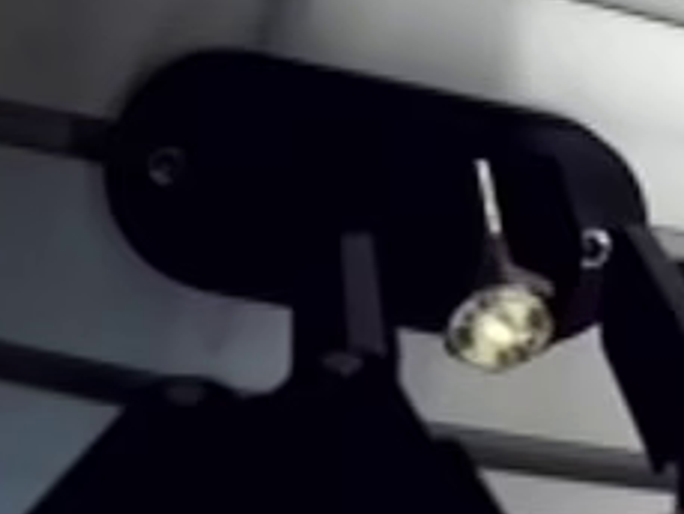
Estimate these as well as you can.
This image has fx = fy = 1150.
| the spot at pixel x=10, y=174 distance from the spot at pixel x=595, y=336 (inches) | 5 |
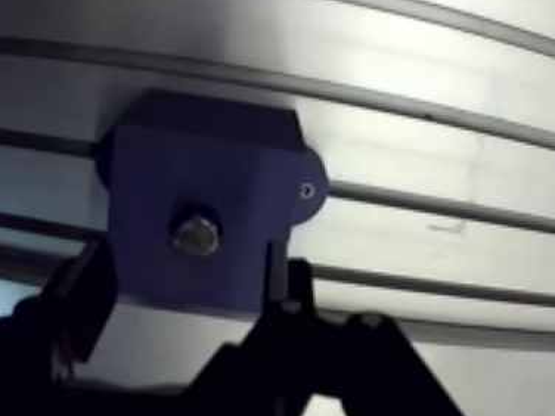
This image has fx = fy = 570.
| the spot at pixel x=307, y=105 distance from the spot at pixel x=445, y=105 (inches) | 3 |
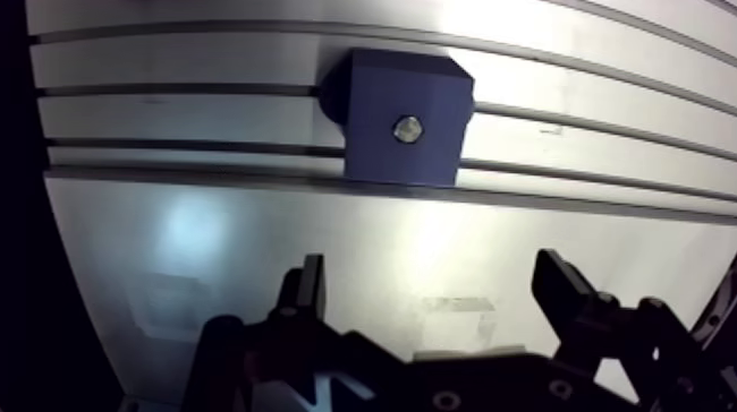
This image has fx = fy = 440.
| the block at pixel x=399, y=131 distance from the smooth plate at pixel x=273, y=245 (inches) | 7 |
